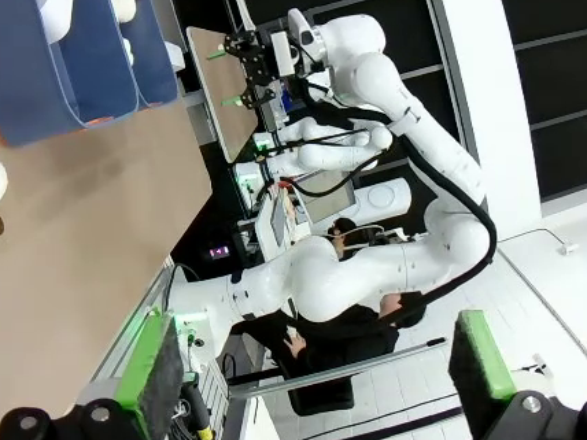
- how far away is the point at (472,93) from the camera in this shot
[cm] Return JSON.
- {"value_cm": 339.4}
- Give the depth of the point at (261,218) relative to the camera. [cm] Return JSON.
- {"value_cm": 218.8}
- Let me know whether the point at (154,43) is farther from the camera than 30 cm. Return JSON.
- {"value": true}
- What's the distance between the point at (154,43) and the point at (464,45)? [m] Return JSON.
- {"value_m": 3.089}
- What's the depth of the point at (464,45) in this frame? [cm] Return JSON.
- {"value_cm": 330.2}
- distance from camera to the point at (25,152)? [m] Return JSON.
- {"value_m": 0.471}
